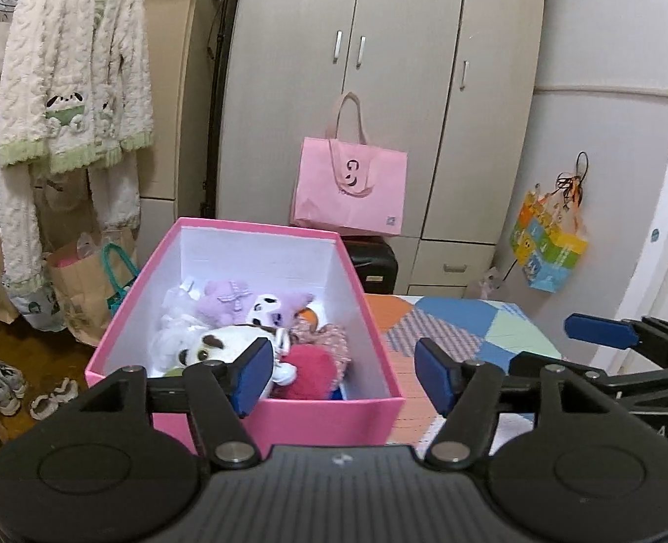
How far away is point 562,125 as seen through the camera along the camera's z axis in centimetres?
99.0

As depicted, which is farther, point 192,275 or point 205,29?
point 205,29

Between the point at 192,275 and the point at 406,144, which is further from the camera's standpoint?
the point at 406,144

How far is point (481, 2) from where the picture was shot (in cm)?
92.2

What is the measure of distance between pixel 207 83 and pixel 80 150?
2.072 feet

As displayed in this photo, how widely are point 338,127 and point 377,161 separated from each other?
16.4cm

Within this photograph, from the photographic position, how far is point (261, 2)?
0.860 m

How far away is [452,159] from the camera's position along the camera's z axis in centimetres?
117.7

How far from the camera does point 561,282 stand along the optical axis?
946mm

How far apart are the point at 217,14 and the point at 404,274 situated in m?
1.231

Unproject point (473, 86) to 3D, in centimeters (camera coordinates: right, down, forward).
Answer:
(46.9, -62.1, 106.4)

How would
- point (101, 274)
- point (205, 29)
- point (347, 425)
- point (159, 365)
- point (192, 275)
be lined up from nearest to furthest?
point (347, 425), point (159, 365), point (192, 275), point (101, 274), point (205, 29)

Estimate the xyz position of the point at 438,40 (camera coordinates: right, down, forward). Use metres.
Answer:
(0.336, -0.740, 0.979)

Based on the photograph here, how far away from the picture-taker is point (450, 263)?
136.9cm

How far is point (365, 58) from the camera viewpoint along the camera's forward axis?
0.985 metres

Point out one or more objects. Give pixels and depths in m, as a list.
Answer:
- purple plush (276, 308): 0.378 m
- patchwork-covered bed (478, 330): 0.519 m
- white plush dog (217, 342): 0.276 m
- red pompom (311, 367): 0.307 m

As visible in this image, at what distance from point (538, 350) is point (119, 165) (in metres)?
1.236

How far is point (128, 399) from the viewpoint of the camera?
0.259 feet
